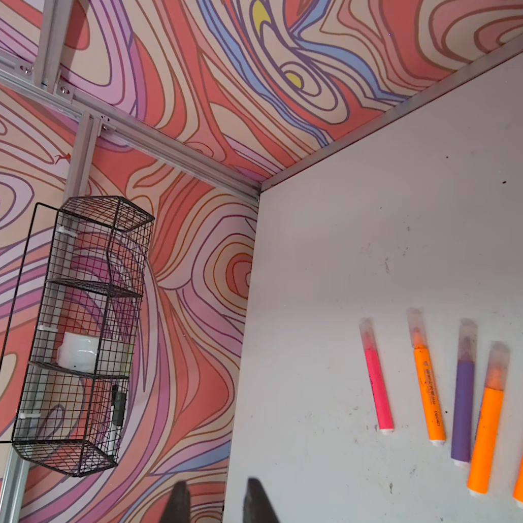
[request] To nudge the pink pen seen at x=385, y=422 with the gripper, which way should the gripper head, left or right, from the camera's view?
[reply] Right
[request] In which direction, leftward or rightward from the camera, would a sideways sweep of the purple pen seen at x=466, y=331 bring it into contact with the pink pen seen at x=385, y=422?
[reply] Leftward
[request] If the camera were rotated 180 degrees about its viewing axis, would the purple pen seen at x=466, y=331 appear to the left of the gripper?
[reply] Yes
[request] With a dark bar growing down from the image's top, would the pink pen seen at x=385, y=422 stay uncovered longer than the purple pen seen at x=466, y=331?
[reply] Yes
